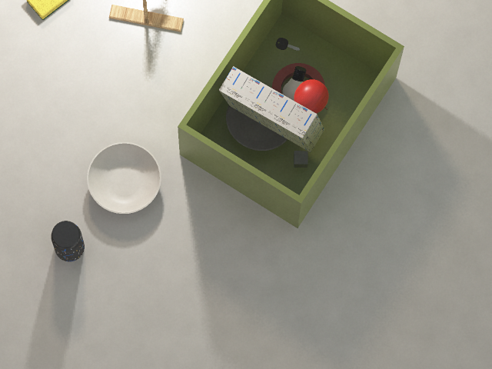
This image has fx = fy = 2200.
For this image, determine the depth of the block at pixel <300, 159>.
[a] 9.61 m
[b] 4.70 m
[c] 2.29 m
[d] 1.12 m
[b] 4.70 m
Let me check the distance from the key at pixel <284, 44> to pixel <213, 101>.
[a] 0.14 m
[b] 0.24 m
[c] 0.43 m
[b] 0.24 m
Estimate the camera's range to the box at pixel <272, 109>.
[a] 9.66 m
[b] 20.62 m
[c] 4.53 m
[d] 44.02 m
[c] 4.53 m
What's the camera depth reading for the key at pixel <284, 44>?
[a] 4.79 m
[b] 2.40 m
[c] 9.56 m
[a] 4.79 m
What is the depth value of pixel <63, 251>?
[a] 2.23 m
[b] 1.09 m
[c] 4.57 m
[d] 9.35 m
[c] 4.57 m
